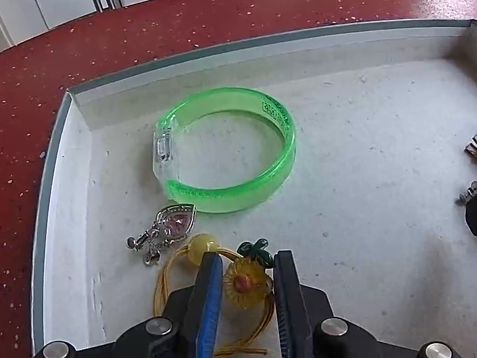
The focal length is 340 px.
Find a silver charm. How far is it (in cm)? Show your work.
Position in the image: (173, 224)
Edges: (144, 249), (193, 205)
Apparent span = √((193 − 144)² + (249 − 205)²) = 66 px
Physical span ≈ 3.1 cm
Distance = focal length × physical span ÷ apparent span = 340 × 3.1 ÷ 66 = 16.0 cm
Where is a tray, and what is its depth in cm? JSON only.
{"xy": [387, 102], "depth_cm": 19.1}
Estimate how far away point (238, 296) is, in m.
0.122
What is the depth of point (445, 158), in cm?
16.3
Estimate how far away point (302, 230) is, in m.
0.147
